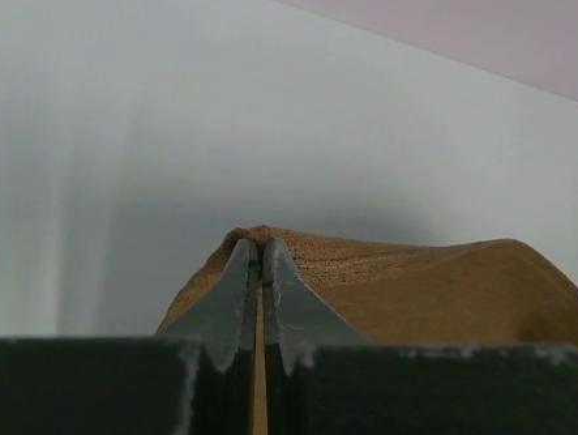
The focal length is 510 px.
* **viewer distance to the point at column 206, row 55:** 28 cm
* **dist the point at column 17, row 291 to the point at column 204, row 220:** 9 cm
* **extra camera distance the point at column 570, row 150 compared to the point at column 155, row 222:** 20 cm
